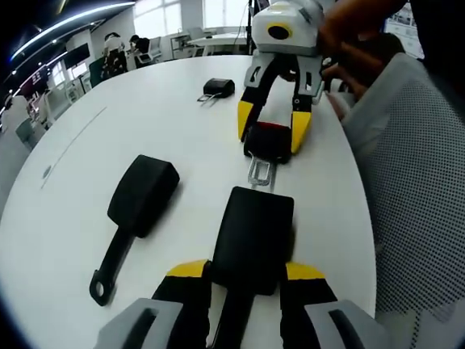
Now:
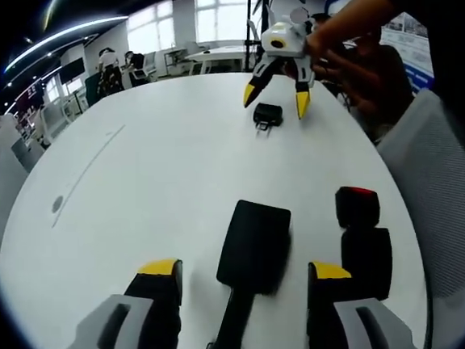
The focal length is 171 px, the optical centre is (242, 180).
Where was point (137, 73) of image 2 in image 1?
[142, 58]
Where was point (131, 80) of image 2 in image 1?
[137, 64]
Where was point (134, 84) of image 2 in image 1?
[137, 67]
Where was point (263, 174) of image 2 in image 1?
[190, 134]
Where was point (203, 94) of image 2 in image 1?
[179, 74]
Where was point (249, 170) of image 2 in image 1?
[180, 131]
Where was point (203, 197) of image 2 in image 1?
[137, 152]
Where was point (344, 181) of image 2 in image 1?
hidden
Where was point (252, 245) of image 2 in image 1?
[137, 181]
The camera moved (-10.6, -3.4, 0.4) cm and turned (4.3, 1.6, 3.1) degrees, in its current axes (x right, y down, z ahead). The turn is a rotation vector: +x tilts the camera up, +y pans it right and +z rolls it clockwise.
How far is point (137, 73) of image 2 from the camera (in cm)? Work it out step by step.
Match in image 1: (142, 58)
Lens distortion: too large to triangulate
Estimated depth: about 272.7 cm
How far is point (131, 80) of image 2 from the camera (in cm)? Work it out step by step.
Match in image 1: (137, 64)
Lens distortion: too large to triangulate
Estimated depth: about 280.1 cm
